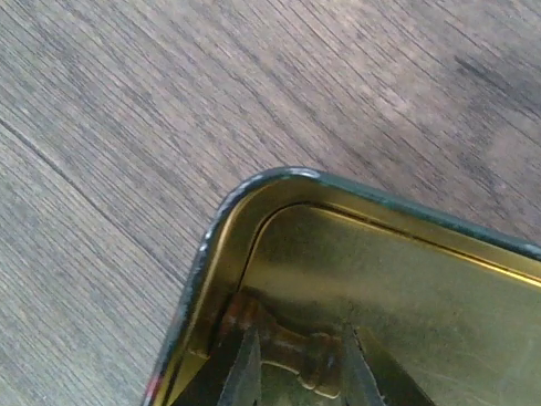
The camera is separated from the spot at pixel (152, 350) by 12.0 cm.
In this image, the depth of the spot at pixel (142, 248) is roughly 12.4 cm.
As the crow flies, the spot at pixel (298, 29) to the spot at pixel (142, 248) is 7.7 cm.
